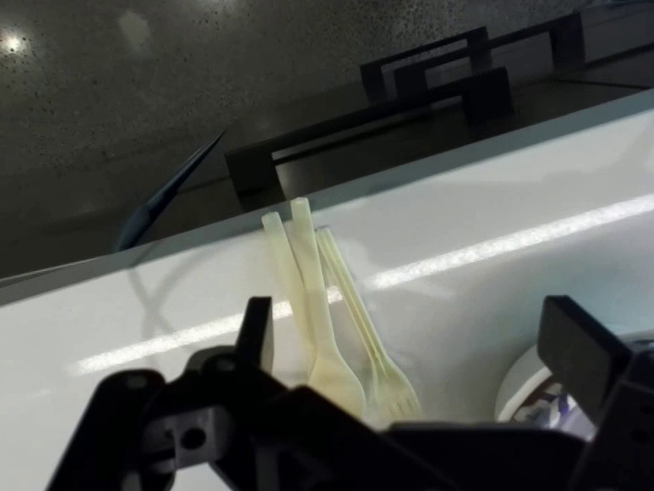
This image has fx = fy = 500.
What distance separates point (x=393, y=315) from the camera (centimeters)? 30.2cm
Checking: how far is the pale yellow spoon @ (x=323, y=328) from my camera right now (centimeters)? 28.1cm
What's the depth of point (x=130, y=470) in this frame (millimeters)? 83mm
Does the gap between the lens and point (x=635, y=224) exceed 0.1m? yes
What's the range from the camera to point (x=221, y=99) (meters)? 1.054m
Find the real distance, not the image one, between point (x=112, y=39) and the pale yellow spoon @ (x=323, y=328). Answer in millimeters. 955mm
